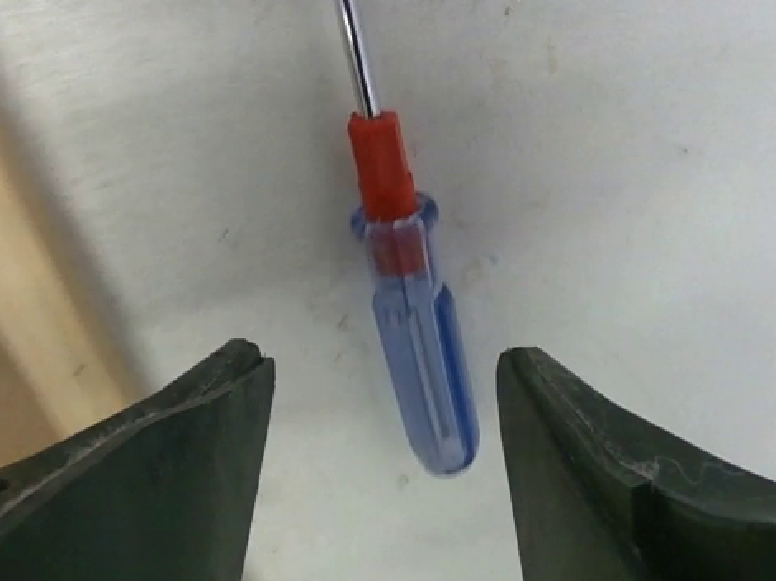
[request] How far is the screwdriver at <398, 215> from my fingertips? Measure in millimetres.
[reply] The fingertips are 33 mm from the screwdriver at <398, 215>.
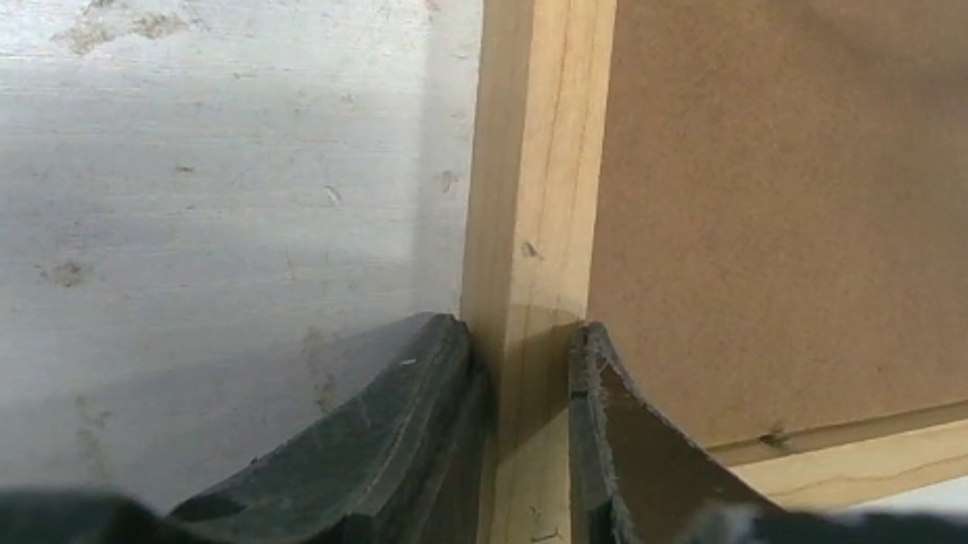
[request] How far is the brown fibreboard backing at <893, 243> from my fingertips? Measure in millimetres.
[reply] The fingertips are 94 mm from the brown fibreboard backing at <893, 243>.
